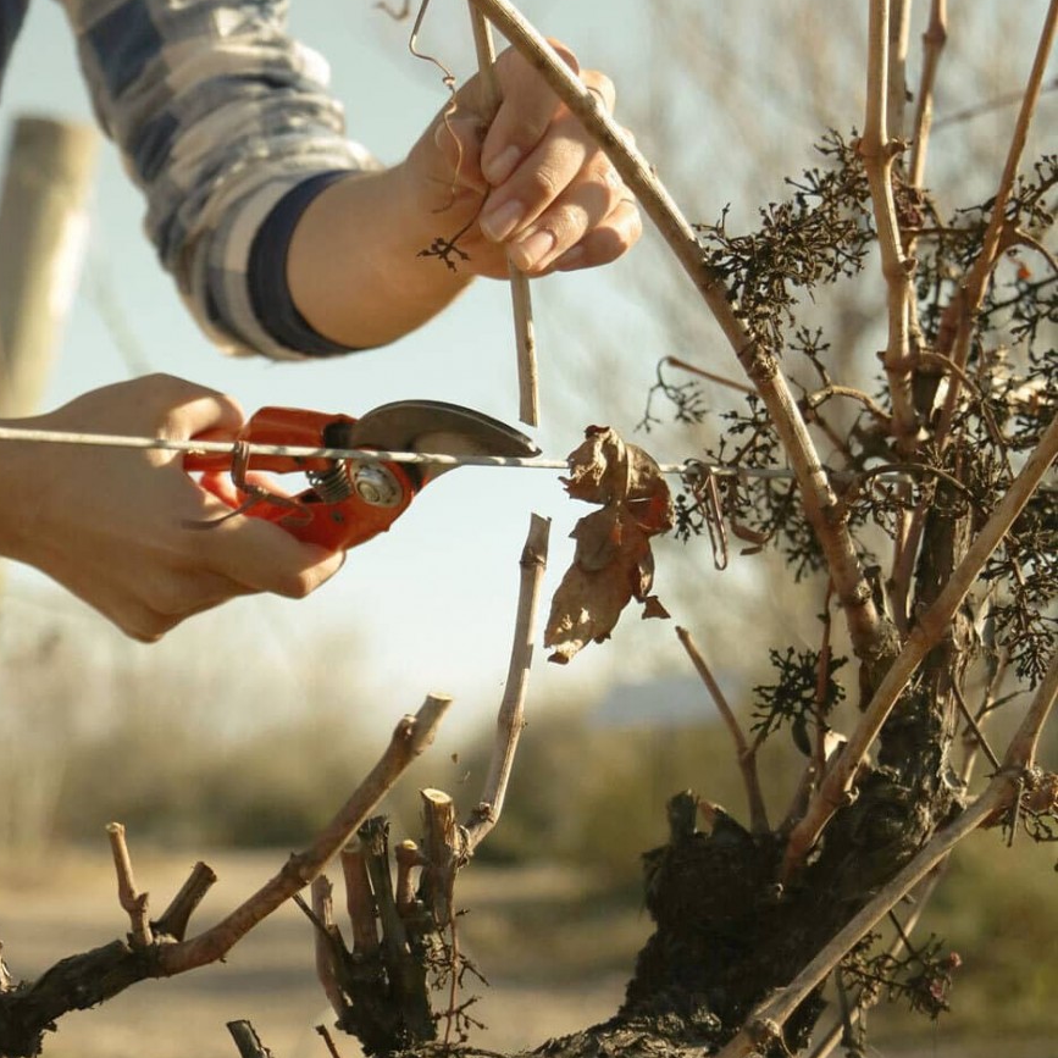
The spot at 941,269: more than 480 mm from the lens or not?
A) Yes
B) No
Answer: A
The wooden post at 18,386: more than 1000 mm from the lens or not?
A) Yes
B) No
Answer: A
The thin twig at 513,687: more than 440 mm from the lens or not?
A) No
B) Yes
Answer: B
